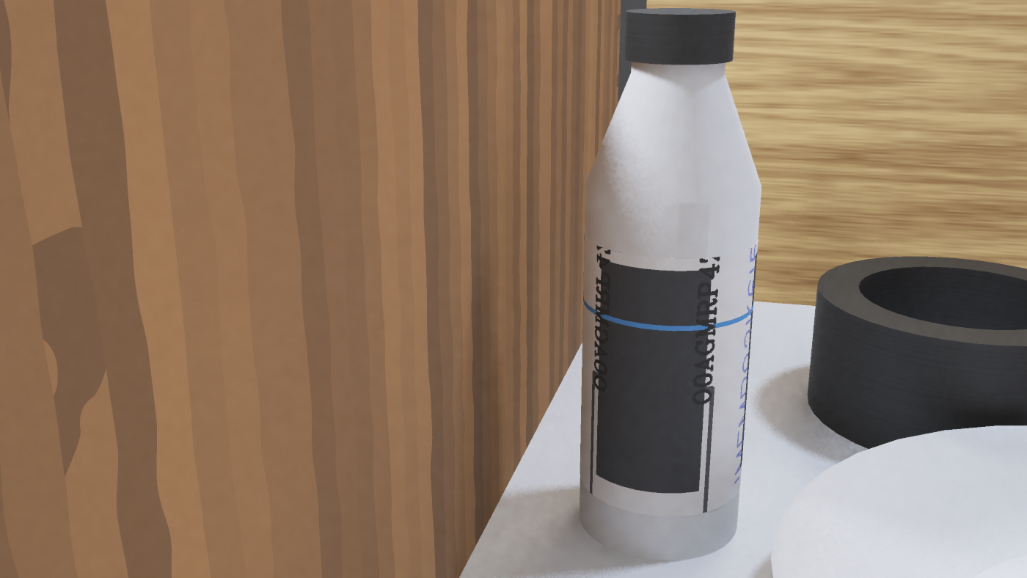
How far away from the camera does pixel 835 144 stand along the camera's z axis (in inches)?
30.75

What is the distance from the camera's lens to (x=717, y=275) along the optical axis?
290 mm

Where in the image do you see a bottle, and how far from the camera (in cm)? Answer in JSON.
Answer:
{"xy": [668, 295], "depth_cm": 29.0}

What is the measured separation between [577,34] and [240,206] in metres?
0.28

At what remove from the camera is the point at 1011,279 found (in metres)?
0.42

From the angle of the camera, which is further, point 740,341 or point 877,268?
point 877,268

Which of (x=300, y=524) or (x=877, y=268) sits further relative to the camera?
(x=877, y=268)

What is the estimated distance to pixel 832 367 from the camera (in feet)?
1.30

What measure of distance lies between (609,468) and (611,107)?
0.835 feet

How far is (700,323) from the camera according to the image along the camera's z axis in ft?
0.96

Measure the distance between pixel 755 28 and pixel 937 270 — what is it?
0.38 m

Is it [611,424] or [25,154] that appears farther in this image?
[611,424]

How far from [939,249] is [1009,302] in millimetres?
378

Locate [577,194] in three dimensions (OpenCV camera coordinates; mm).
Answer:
(27, -40, 450)

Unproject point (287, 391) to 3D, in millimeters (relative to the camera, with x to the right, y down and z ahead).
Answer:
(-40, 18, 186)

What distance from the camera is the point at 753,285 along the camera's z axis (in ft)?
1.00

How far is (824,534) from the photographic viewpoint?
0.966ft

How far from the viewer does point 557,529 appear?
0.33 meters
